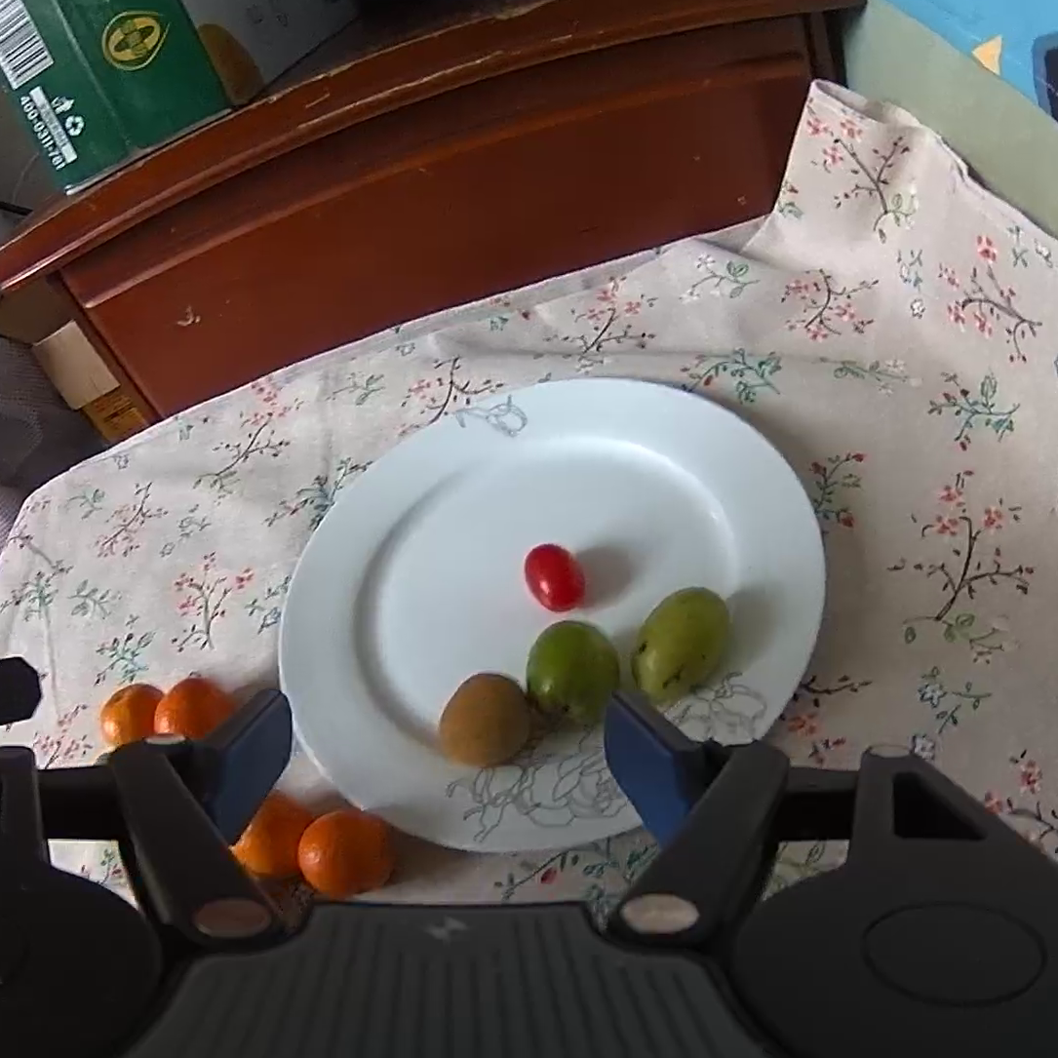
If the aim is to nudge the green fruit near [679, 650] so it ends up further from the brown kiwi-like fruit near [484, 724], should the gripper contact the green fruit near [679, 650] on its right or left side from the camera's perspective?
Left
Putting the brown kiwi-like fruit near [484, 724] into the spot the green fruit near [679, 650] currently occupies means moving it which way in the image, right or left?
Right
